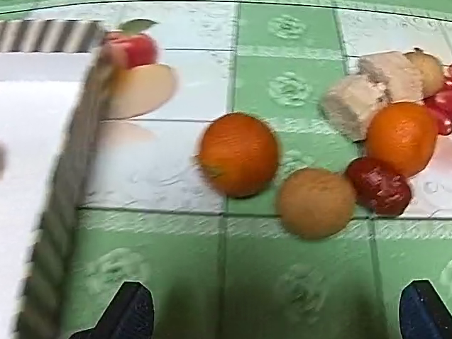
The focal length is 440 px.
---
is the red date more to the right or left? right
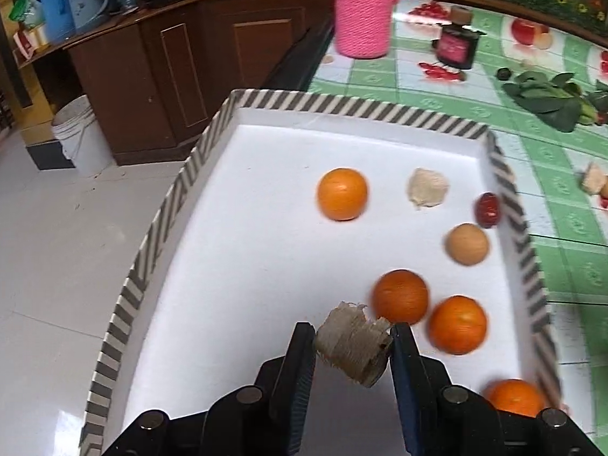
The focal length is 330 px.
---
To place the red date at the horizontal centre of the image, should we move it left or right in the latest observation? left
